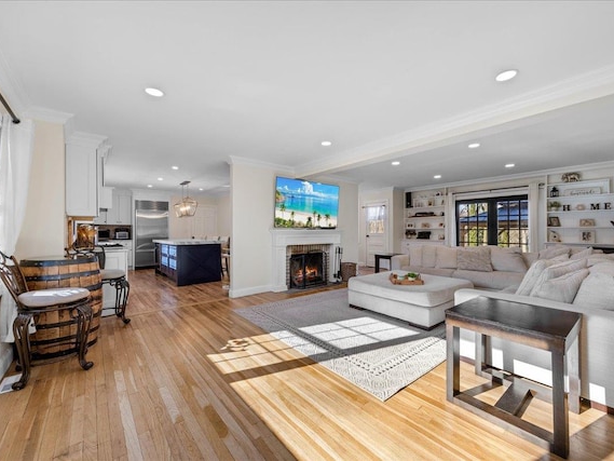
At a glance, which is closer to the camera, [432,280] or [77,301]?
[77,301]

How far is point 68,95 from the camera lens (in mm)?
2786

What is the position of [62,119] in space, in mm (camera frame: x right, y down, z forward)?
(-2653, -1209, 3254)

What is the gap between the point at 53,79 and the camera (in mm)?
2501

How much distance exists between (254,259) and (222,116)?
9.00ft

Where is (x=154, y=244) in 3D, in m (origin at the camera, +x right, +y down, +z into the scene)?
(-4.51, 0.42, 8.78)

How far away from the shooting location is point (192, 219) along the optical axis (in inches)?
381

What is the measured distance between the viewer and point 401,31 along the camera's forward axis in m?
1.78

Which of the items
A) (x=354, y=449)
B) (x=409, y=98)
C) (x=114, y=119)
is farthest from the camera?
(x=114, y=119)

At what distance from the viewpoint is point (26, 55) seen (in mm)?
2165

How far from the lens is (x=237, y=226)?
198 inches

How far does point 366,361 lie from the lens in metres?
2.51

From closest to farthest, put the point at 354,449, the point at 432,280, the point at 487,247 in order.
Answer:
the point at 354,449 < the point at 432,280 < the point at 487,247

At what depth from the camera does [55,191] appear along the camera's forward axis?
328 cm

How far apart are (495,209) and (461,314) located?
607cm

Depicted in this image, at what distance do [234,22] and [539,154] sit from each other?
511cm

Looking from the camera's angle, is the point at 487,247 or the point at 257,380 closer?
the point at 257,380

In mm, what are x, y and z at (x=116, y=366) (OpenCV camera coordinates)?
(-1619, 1162, 2523)

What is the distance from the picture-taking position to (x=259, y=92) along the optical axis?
263 centimetres

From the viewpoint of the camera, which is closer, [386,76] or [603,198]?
[386,76]

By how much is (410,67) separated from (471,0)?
66cm

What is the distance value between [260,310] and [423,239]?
18.1 ft

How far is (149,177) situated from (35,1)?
5711mm
